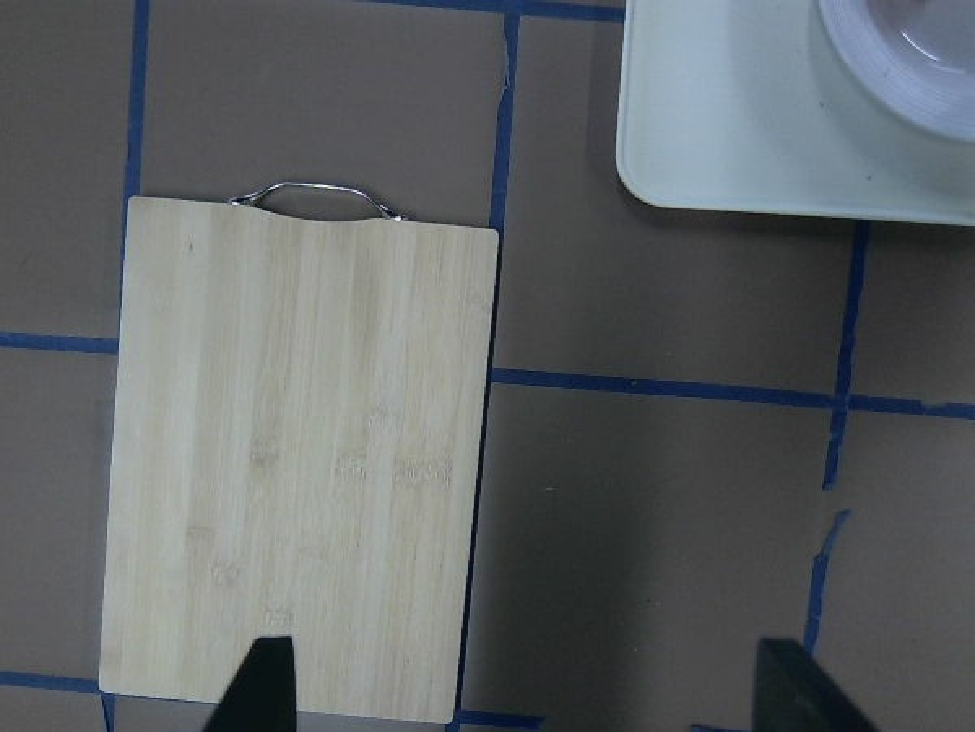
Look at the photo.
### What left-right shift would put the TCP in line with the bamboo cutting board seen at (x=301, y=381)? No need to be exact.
For the bamboo cutting board seen at (x=301, y=381): 12 cm to the left.

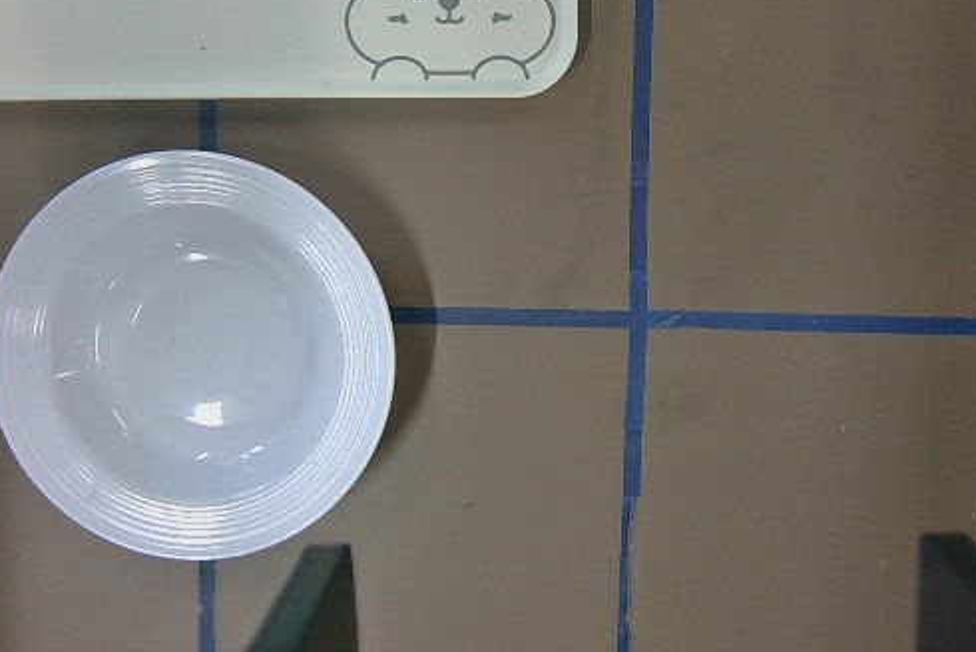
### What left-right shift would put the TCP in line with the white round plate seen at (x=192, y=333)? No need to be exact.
For the white round plate seen at (x=192, y=333): 22 cm to the left.

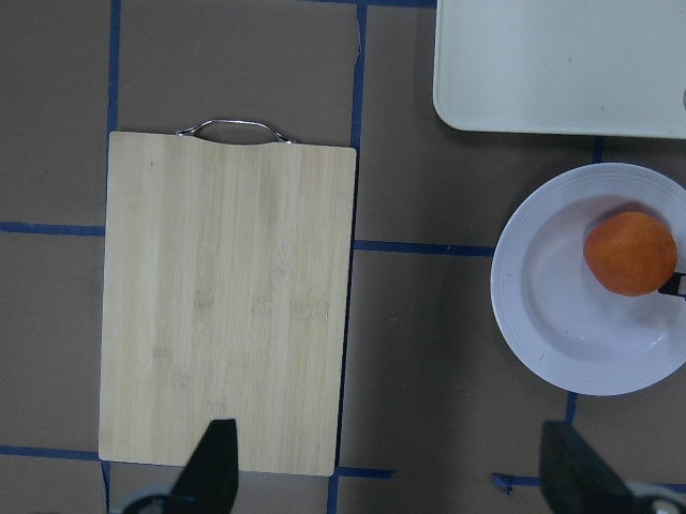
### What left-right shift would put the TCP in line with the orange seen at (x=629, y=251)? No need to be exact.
For the orange seen at (x=629, y=251): 24 cm to the right.

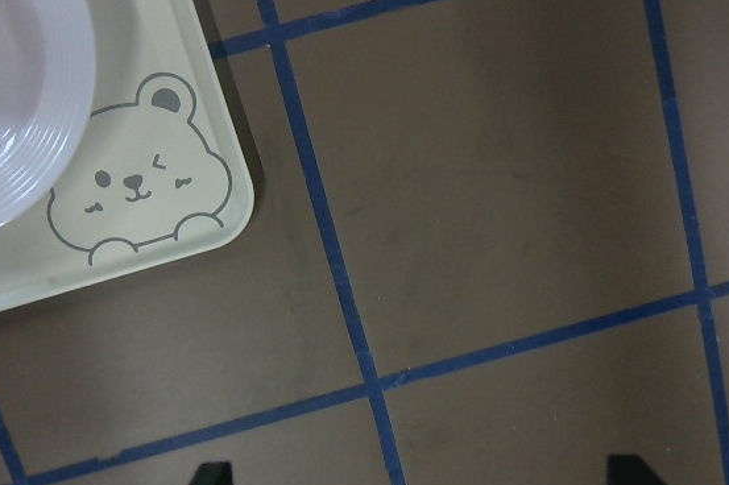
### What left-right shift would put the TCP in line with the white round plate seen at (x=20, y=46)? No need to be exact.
For the white round plate seen at (x=20, y=46): 22 cm to the left.

